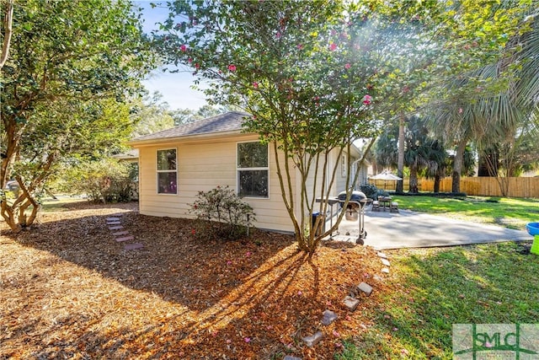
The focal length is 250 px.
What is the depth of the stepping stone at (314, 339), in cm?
255.2
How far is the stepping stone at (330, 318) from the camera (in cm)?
290.6
